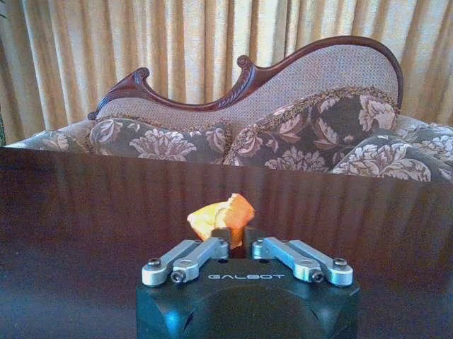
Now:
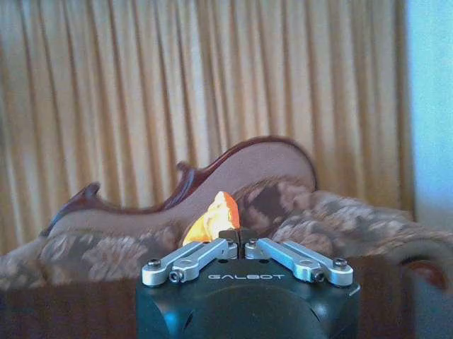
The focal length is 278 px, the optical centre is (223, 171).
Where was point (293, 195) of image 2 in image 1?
[374, 113]
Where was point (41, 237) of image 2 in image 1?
[89, 119]
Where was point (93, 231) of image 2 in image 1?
[140, 120]
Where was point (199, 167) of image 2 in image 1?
[257, 67]
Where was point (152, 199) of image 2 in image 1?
[202, 96]
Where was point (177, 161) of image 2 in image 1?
[235, 56]
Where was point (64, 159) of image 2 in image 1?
[110, 39]
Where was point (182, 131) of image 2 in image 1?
[245, 20]
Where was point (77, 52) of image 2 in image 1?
out of view
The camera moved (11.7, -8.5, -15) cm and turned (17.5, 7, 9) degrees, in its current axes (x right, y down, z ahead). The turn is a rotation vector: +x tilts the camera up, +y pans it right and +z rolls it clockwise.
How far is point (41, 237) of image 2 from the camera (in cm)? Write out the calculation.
In image 1: (89, 119)
Lens distortion: small
Without the rotation = (89, 119) rotated by (-17.5, -7, -9) degrees = (44, 230)
Shift in y = 230 - 237 = -7 px, too small to triangulate
Estimated depth: about 164.6 cm
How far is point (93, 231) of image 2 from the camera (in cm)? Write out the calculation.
In image 1: (140, 120)
Lens distortion: small
Without the rotation = (140, 120) rotated by (-17.5, -7, -9) degrees = (101, 222)
Shift in y = 222 - 231 = -9 px, too small to triangulate
Estimated depth: about 150.5 cm
